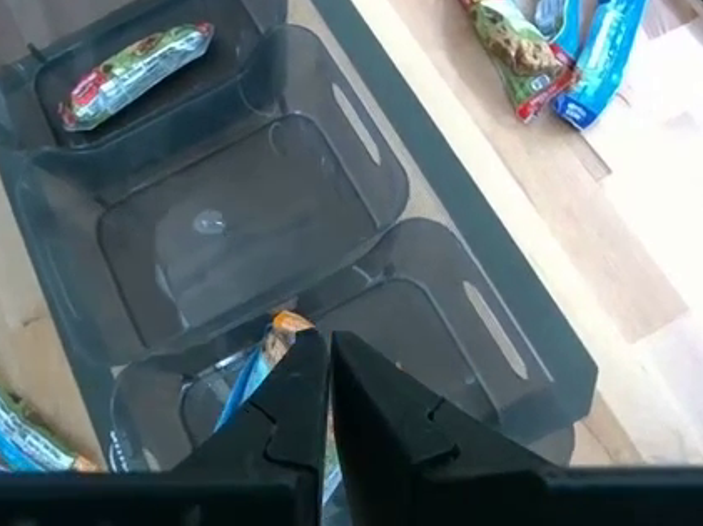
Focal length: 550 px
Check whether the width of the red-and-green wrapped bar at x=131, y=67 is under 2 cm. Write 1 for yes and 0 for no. 0
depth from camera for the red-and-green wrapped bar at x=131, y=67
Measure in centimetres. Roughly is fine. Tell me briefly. The red-and-green wrapped bar at x=131, y=67 lies at roughly 38 cm from the camera.
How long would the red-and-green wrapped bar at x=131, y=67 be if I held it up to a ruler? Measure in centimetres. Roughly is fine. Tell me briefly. At its longest, the red-and-green wrapped bar at x=131, y=67 measures roughly 12 cm.
